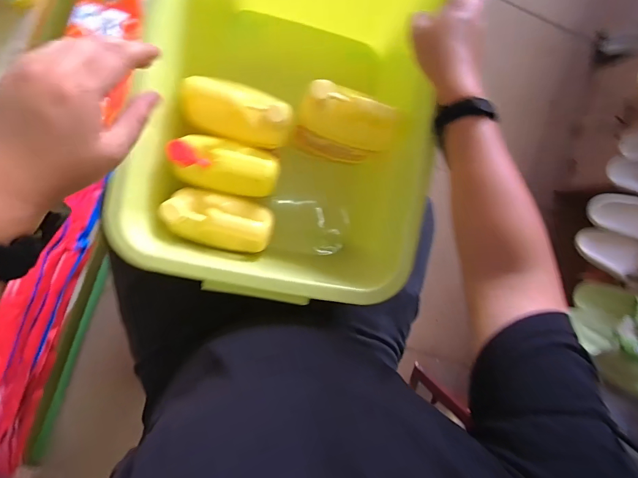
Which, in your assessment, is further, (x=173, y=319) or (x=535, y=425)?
(x=173, y=319)

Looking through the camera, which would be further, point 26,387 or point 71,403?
point 71,403

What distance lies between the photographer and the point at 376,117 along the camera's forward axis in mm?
495

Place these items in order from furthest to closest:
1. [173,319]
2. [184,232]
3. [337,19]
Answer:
[337,19], [173,319], [184,232]

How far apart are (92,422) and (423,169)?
3.906 feet

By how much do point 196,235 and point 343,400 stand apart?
297 millimetres

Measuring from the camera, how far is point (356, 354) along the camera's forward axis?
0.435 metres

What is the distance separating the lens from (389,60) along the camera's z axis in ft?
2.286

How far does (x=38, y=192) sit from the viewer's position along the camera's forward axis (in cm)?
25.4

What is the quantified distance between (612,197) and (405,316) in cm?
58.5

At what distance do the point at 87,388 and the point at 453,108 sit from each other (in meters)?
1.233

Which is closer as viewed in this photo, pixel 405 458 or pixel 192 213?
pixel 405 458

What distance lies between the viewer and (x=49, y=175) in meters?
0.252

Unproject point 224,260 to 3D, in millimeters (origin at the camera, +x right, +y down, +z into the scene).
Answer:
(-134, 30, 519)

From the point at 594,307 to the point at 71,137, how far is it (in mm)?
1000

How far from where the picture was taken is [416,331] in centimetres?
124.8

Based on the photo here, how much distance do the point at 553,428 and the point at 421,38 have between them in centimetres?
42.0

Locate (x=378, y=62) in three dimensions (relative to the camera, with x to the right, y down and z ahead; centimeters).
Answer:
(11.6, -34.4, 71.4)

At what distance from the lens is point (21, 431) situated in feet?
2.877

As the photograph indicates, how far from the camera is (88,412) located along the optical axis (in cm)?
108.1

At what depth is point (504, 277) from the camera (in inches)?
13.96

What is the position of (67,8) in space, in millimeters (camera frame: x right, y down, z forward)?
(-423, -389, 617)

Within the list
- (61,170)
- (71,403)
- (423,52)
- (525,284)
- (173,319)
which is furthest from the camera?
(71,403)
